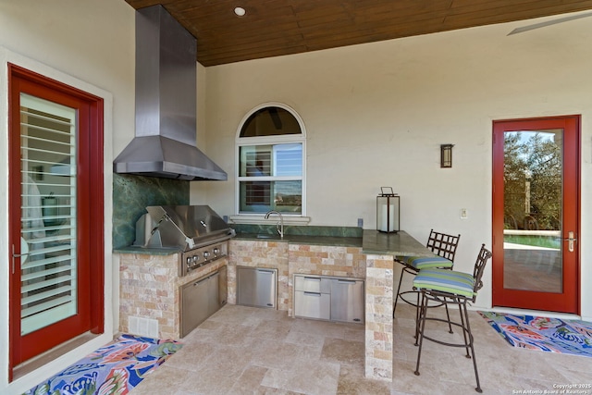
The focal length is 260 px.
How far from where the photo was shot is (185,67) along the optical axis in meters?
3.21

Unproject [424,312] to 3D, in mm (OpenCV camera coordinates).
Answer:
(1023, 916, 2061)

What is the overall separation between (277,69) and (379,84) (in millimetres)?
1474

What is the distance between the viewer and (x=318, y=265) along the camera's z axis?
9.90 feet

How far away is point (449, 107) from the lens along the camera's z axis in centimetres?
325

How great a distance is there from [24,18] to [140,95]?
100cm

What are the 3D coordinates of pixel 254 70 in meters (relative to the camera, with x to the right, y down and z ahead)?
(-0.62, -1.91, 3.89)

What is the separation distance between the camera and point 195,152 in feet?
10.3

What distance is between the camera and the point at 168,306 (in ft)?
8.23

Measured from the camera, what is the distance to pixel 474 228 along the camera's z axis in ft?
10.5

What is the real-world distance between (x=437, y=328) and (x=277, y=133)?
312 cm

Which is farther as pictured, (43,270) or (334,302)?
(334,302)

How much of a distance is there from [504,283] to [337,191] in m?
2.33

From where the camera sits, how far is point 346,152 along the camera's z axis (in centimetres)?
356

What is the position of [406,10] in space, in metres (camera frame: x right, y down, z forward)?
(1.23, -2.07, 2.86)

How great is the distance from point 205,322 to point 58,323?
127cm

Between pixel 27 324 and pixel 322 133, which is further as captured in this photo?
pixel 322 133

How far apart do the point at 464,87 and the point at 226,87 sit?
10.9 ft

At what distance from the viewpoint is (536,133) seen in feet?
10.2

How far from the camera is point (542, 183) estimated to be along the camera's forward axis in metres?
3.07
